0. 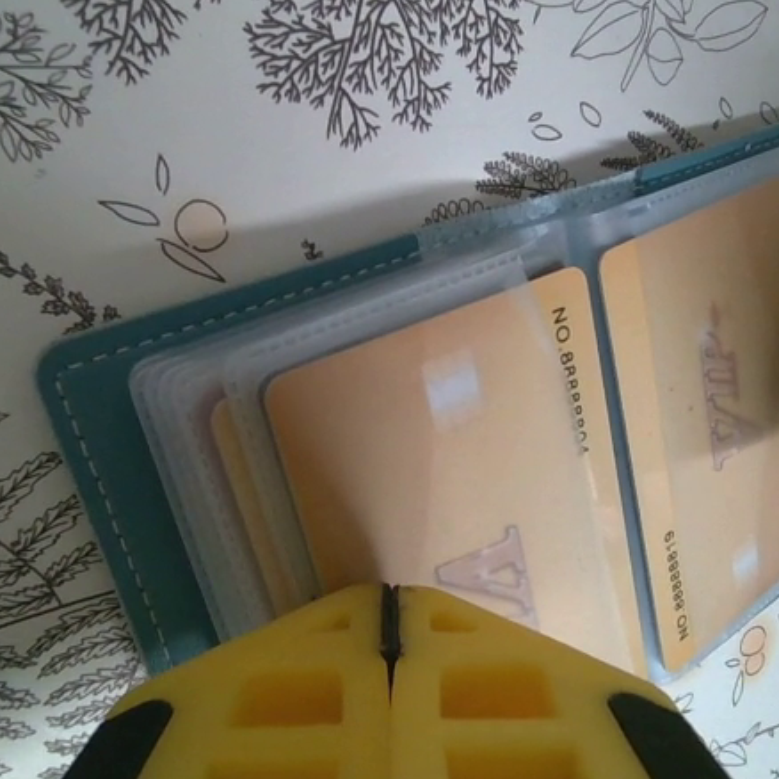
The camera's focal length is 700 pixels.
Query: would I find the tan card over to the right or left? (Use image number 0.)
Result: right
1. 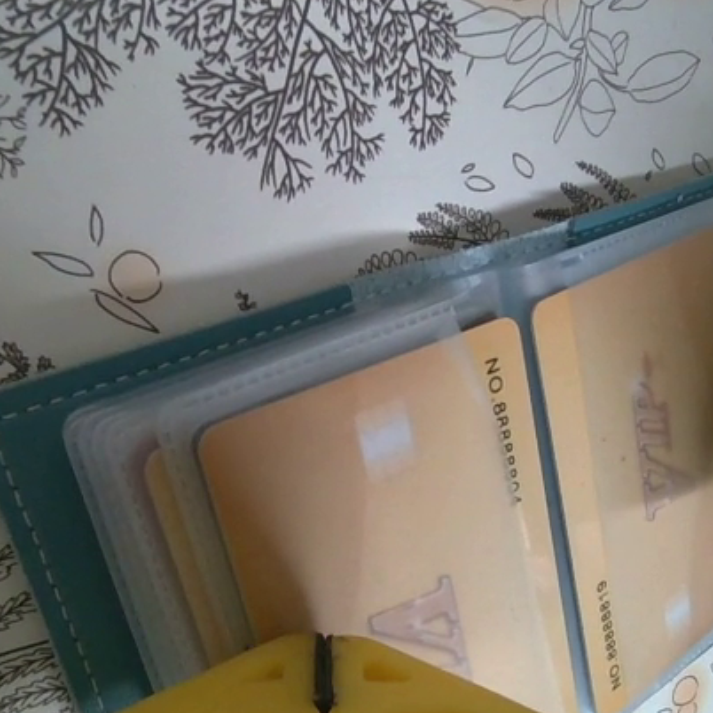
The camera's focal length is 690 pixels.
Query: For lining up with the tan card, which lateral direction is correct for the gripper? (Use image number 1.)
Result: right
